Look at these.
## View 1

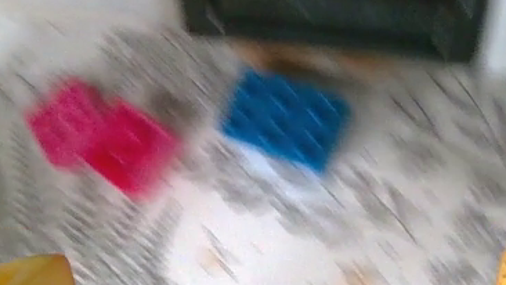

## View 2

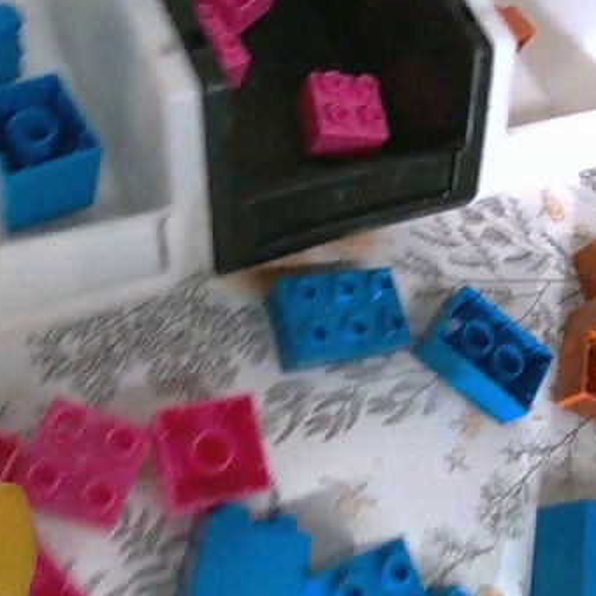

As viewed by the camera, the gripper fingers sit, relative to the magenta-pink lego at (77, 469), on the right.
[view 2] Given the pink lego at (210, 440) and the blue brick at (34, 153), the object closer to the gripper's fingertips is the pink lego.
